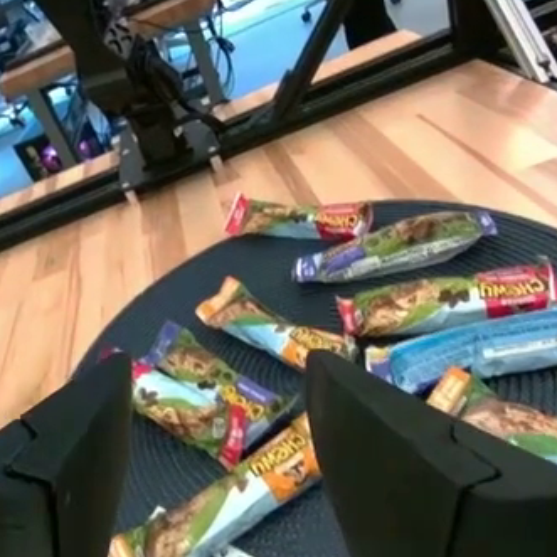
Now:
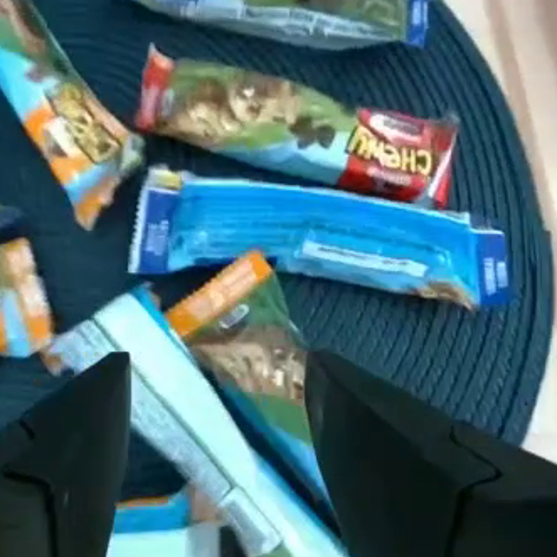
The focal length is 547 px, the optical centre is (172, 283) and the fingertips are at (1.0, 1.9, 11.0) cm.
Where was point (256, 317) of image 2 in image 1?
[472, 399]
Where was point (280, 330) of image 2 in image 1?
[492, 398]
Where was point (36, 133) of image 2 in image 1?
[291, 356]
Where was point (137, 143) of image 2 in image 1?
[351, 340]
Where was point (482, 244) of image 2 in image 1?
out of view
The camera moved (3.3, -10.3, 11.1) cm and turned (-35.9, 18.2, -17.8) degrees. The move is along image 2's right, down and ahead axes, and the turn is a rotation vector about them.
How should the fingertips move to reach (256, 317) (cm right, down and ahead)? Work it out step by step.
Match in image 1: (472, 399)
Lens distortion: small
Without the rotation = (472, 399) rotated by (35.9, -18.2, 17.8) degrees = (284, 107)
Shift in y = 107 - 317 = -210 px
Pixels from centre = 107 - 283 = -176 px
Depth = (focal length × move down - pixels from centre × move ahead) / shift = (547 × (-10.3) - (-176) × 11.1) / (-210) = (-5634.1 - (-1953.6)) / (-210) = -3680.5 / (-210) = 17.5 cm
Right of the camera = (x - centre x) × depth / focal length = (256 - 172) × 17.5 / 547 = 2.7 cm
Down from the camera = (y - centre y) × depth / focal length = (317 - 283) × 17.5 / 547 = 1.1 cm
Offset = (right, down, depth) - fingertips = (2.7, 1.1, 17.5) - (1.0, 1.9, 11.0) = (1.7, -0.8, 6.5) cm
Is that point where the fingertips would close? no
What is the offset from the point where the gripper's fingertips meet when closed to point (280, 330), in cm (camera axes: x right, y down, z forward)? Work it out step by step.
Match in image 1: (492, 398)
Lens distortion: small
Without the rotation = (492, 398) rotated by (35.9, -18.2, 17.8) degrees = (300, 112)
Shift in y = 112 - 330 = -218 px
Pixels from centre = 112 - 283 = -171 px
Depth = (focal length × move down - pixels from centre × move ahead) / shift = (547 × (-10.3) - (-171) × 11.1) / (-218) = (-5634.1 - (-1898.1)) / (-218) = -3736 / (-218) = 17.1 cm
Right of the camera = (x - centre x) × depth / focal length = (280 - 172) × 17.1 / 547 = 3.4 cm
Down from the camera = (y - centre y) × depth / focal length = (330 - 283) × 17.1 / 547 = 1.5 cm
Offset = (right, down, depth) - fingertips = (3.4, 1.5, 17.1) - (1.0, 1.9, 11.0) = (2.4, -0.4, 6.1) cm
Is that point where the fingertips would close? no
